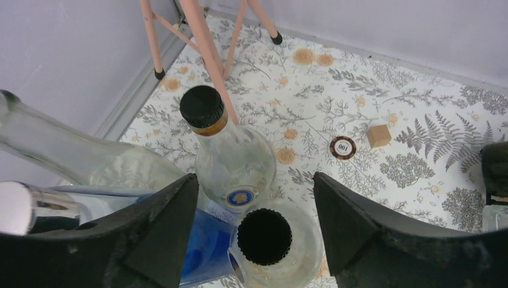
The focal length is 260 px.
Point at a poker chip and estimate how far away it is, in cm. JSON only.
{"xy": [342, 146], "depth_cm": 40.8}
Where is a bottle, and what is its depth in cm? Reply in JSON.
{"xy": [235, 157], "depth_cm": 22.9}
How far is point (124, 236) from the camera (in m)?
0.07
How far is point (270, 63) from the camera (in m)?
0.49
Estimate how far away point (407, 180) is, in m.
0.38
